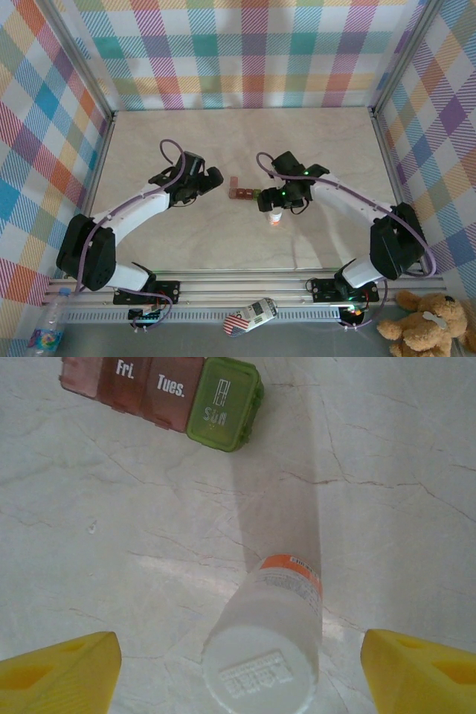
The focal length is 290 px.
Distance from the fingertips to the white pill bottle at pixel (269, 628): twelve millimetres.
